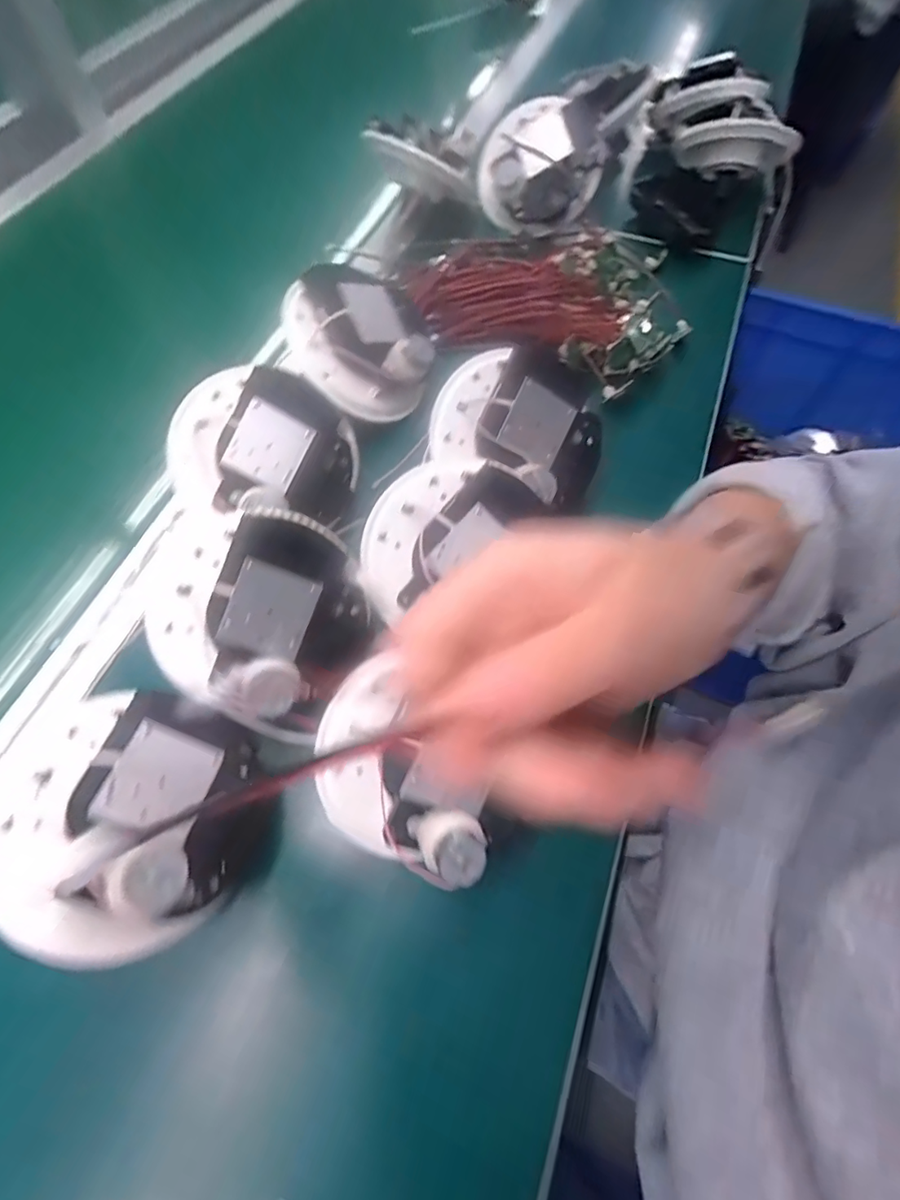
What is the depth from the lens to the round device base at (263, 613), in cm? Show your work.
Edge pixels: (169, 534), (370, 652)
Physical span parallel to the image plane ≈ 13.8 cm
Span in the image = √((370 − 169)² + (652 − 534)²) = 233 px
Focal length ≈ 510 px
Depth = focal length × physical span ÷ span in the image = 510 × 13.8 ÷ 233 = 30.2 cm
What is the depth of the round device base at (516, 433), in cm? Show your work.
Edge pixels: (440, 389), (600, 456)
Physical span parallel to the image plane ≈ 12.5 cm
Span in the image = √((600 − 440)² + (456 − 389)²) = 173 px
Depth = focal length × physical span ÷ span in the image = 510 × 12.5 ÷ 173 = 36.8 cm
